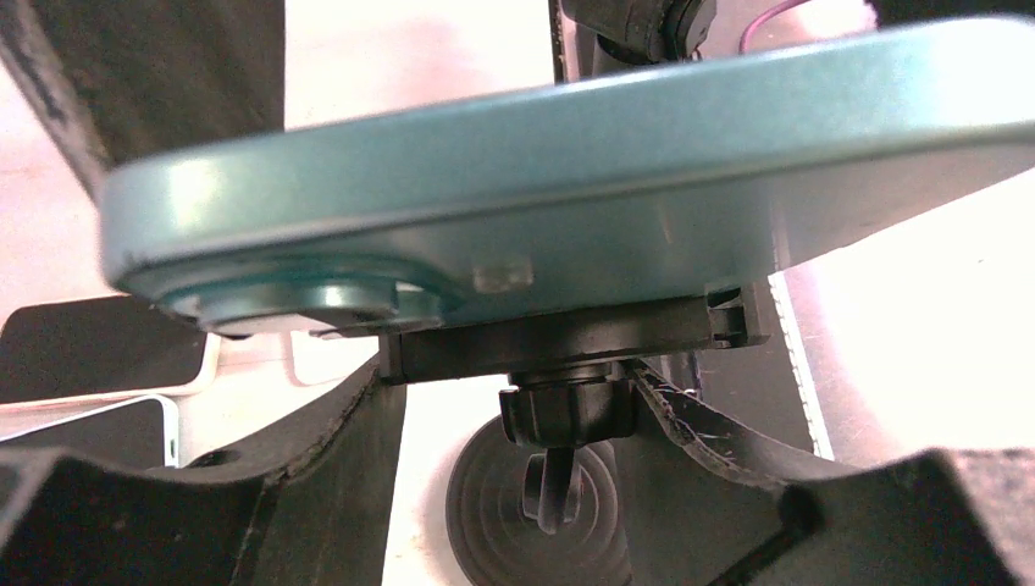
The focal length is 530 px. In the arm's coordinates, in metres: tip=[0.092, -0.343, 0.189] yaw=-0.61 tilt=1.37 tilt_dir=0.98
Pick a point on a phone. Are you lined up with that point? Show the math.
Phone: at (127, 432)
Going straight down, the gripper lands at: (535, 464)
Offset right in the picture ~ -0.248 m
Offset up in the picture ~ 0.020 m
Picture right, in the arm's axes = (cos(yaw), sin(yaw)) = (cos(-0.61), sin(-0.61)) = (0.820, -0.573)
Picture up, in the arm's axes = (-sin(yaw), cos(yaw)) = (0.573, 0.820)
Move = offset right * picture right + offset up * picture up = -0.248 * (0.820, -0.573) + 0.020 * (0.573, 0.820) = (-0.192, 0.159) m
Goal = tip + move = (0.092, -0.343) + (-0.192, 0.159) = (-0.100, -0.184) m
Length of the move = sqrt((-0.192)**2 + 0.159**2) = 0.249 m
Lined up (within 0.02 m)? 0.249 >= 0.02, so no
